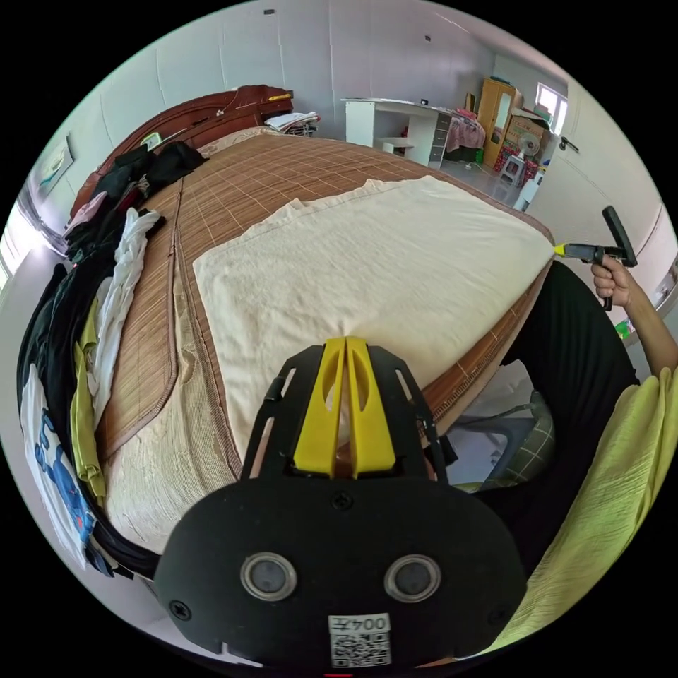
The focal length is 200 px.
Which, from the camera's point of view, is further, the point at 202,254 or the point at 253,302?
the point at 202,254

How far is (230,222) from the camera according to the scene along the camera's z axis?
0.34 meters

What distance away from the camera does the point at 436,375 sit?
0.519ft

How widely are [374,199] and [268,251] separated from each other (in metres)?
0.24

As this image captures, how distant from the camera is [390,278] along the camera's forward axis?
0.23 meters

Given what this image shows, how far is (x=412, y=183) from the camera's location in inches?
14.65

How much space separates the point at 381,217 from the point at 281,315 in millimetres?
250

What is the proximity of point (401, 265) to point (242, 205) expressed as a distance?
1.345 feet

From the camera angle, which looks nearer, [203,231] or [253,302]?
[253,302]

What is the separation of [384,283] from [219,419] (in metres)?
0.23

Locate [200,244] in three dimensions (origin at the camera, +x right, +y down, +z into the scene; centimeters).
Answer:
(-28.7, -20.4, 31.7)

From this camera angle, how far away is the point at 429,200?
33.3 centimetres

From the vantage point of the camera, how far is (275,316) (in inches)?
8.69

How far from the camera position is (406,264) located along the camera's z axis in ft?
0.78

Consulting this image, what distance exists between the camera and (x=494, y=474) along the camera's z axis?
0.23 meters

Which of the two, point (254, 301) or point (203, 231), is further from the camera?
point (203, 231)

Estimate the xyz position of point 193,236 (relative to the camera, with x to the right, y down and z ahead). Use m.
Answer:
(-0.333, -0.242, 0.335)

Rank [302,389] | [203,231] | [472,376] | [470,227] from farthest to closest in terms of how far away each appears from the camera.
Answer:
1. [203,231]
2. [470,227]
3. [472,376]
4. [302,389]

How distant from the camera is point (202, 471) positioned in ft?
0.42

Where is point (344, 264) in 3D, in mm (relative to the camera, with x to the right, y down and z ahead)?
(4, -106, 253)

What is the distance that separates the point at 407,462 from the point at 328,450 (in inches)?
1.10

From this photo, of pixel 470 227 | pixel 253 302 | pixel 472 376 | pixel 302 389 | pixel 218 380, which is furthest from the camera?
pixel 470 227

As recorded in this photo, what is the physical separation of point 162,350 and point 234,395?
0.17 meters
